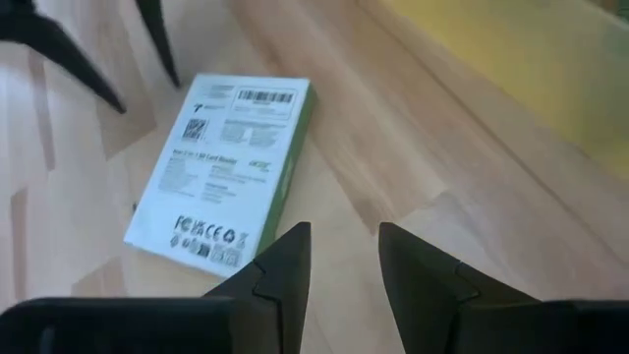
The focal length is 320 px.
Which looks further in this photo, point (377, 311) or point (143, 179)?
point (143, 179)

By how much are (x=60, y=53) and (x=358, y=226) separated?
0.207 meters

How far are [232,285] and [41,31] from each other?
0.216 m

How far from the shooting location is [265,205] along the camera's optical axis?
0.164 metres

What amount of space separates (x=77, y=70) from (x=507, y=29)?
261 mm

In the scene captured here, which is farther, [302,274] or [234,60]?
[234,60]

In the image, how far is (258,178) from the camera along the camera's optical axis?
17.0 cm

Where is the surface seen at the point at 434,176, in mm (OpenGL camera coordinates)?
(60, 1, -160)

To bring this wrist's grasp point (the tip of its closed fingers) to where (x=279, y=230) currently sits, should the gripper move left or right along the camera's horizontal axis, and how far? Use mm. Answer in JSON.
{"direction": "left", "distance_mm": 31}

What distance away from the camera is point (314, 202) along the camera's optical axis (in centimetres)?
17.4

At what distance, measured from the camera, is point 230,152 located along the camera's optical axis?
0.595ft

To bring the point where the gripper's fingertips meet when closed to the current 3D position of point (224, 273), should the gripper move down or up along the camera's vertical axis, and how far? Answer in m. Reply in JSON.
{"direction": "down", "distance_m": 0.028}

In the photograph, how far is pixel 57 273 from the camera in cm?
20.7

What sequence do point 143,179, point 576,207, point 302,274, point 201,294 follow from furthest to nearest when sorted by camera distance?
point 143,179 > point 201,294 > point 576,207 > point 302,274

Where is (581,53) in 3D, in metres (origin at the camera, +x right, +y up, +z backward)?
(0.135, 0.064, -0.161)

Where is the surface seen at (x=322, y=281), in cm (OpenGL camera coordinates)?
(0.3, -5.1, -15.8)

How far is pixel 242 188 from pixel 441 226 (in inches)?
4.05

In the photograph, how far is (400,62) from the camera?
0.624 ft

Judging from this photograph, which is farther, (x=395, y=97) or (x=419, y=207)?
(x=395, y=97)

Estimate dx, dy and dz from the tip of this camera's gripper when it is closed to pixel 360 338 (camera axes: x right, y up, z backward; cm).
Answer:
(0.9, -5.4, -3.5)

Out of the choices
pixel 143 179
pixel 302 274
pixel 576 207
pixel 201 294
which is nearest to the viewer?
pixel 302 274

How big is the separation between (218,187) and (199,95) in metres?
0.069

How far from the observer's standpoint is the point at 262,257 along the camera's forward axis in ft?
0.253

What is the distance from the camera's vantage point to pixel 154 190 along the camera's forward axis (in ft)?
0.618

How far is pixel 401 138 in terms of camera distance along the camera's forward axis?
0.173 meters

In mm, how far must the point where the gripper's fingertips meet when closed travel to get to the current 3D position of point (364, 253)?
53

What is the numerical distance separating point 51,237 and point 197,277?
0.416 feet
